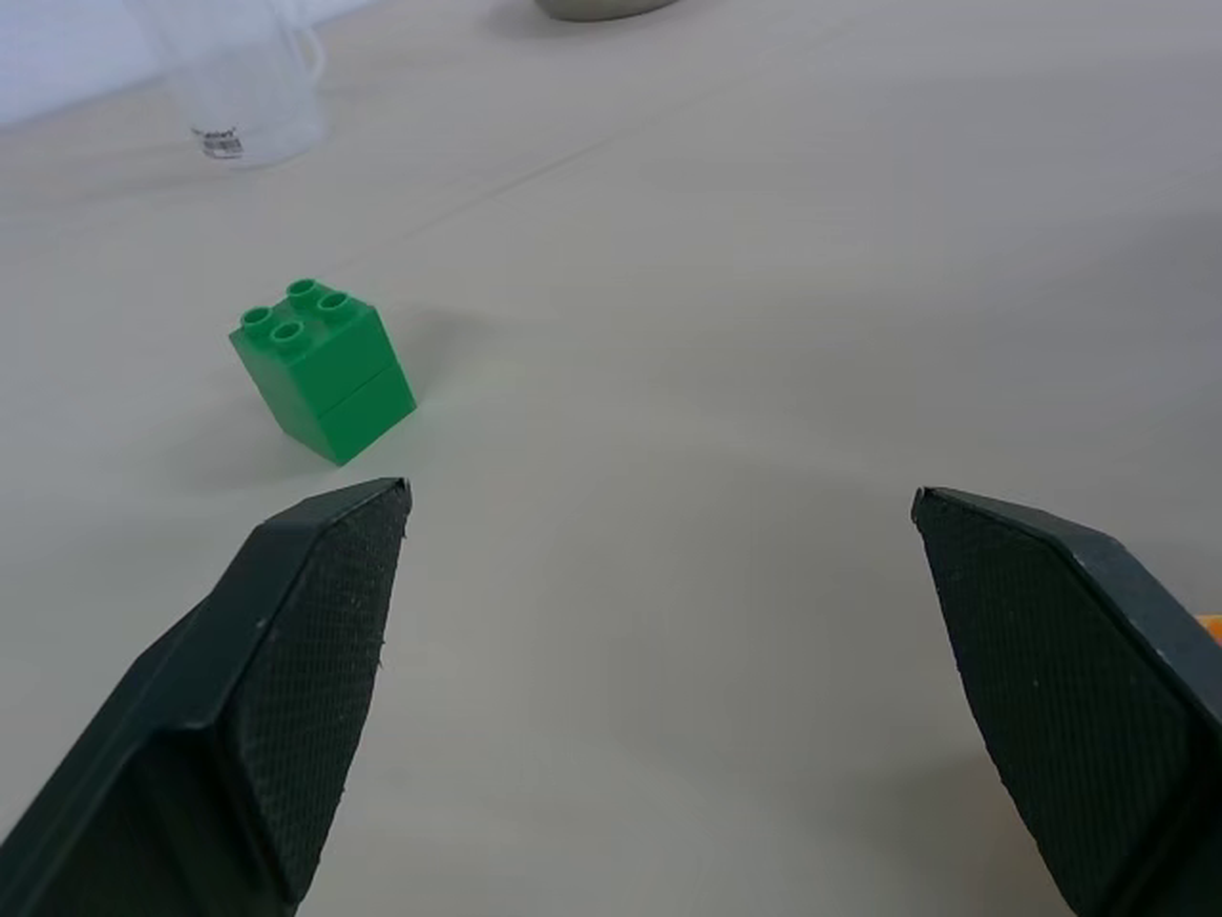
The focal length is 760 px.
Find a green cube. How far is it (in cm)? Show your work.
Pixel: (316, 352)
Endpoints: (286, 299), (372, 441)
Apparent span = √((372 − 286)² + (441 − 299)²) = 166 px
Physical span ≈ 4.9 cm
Distance = focal length × physical span / apparent span = 760 × 4.9 / 166 = 22.4 cm
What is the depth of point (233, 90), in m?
0.402
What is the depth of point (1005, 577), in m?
0.080
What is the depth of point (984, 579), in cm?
8.4
